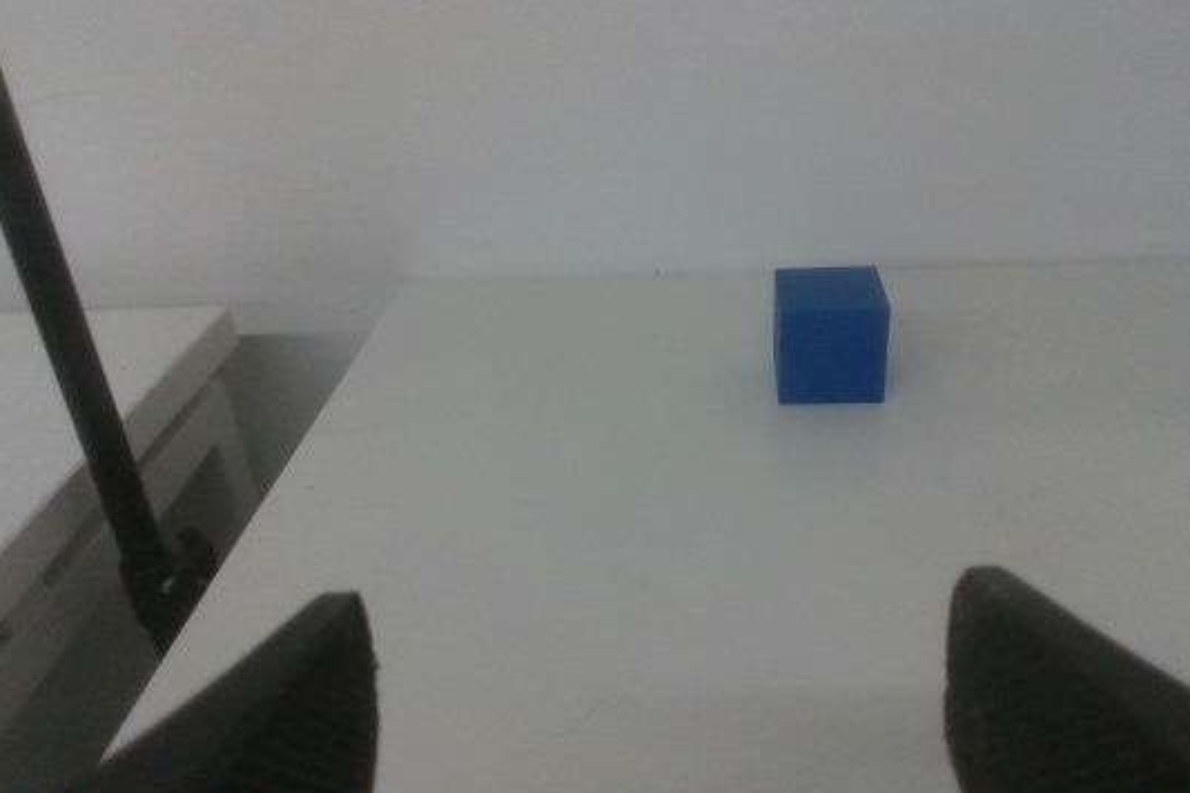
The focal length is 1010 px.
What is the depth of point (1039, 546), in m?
0.382
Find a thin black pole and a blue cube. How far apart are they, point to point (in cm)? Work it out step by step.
Thin black pole: at (108, 473), depth ≈ 44.3 cm
Blue cube: at (830, 299), depth ≈ 45.7 cm
Offset in the image plane ≈ 32.8 cm
Depth offset = 45.7 - 44.3 = 1.4 cm
Straight-line distance = √(offset in the image plane² + depth offset²) = √(32.8² + 1.4²) = 32.8 cm
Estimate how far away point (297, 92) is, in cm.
58.8
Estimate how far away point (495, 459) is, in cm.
45.8
